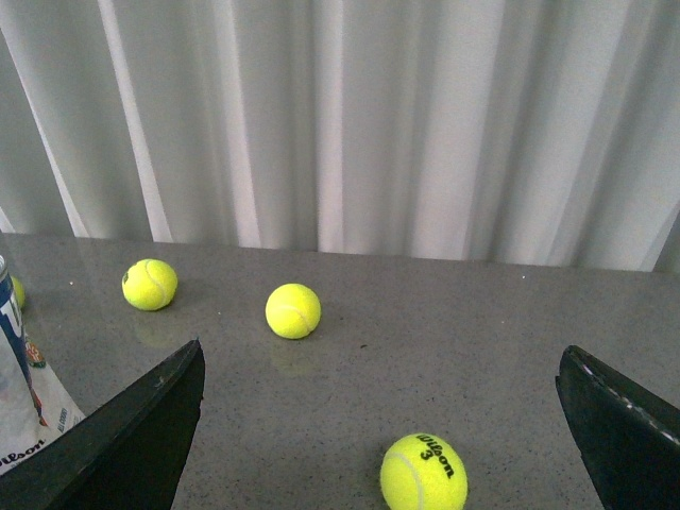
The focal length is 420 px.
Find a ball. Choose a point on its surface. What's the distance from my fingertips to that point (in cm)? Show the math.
Where the fingertips would meet: at (373, 355), depth ≈ 10.0 cm
Ball: at (423, 477), depth ≈ 31.0 cm
Ahead = object depth − fingertip depth = 31.0 − 10.0 = 21.0 cm
Right of the fingertips ≈ 5.3 cm
Down from the fingertips ≈ 13.8 cm
Total distance = √(ahead² + right² + down²) = √(21.0² + 5.3² + 13.8²) = 25.7 cm
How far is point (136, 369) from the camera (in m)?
0.480
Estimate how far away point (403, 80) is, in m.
0.587
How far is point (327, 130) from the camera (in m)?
0.621
